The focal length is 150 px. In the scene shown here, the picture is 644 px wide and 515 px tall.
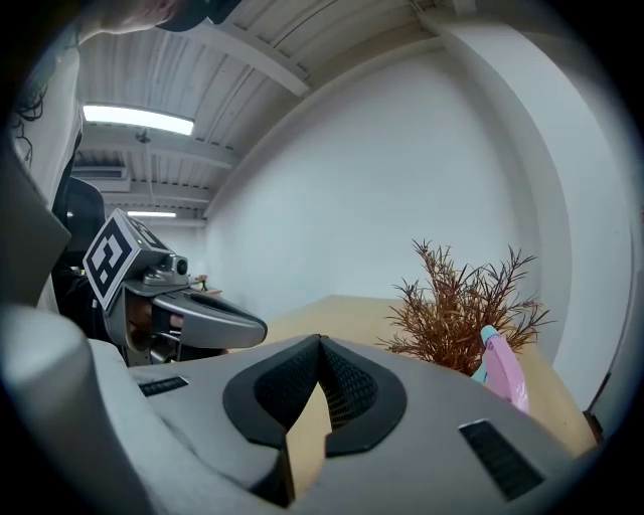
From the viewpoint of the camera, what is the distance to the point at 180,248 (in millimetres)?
3566

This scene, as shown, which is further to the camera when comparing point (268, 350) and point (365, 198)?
point (365, 198)

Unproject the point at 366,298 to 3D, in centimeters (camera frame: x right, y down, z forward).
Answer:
(28.2, 26.5, 93.0)

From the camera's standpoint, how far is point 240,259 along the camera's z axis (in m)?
2.027

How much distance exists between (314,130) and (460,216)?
1.330 m

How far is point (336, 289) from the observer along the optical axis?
109.2cm

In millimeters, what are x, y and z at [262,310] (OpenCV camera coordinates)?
(-741, 660, 1741)

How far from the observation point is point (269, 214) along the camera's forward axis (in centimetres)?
156.2

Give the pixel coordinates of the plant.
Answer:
(458, 312)

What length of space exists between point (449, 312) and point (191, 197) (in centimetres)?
469.4

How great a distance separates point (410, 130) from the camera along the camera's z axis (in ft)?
2.293

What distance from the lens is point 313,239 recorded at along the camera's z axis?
120.7cm

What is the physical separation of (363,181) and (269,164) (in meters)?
1.256

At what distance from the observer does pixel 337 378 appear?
0.261 feet

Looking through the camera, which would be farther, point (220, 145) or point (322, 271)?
point (220, 145)

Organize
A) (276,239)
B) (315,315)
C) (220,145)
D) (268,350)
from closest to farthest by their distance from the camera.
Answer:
(268,350) → (315,315) → (276,239) → (220,145)

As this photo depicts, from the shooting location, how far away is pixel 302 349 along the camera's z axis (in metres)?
0.086

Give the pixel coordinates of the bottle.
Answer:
(503, 367)

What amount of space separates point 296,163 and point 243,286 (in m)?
1.747
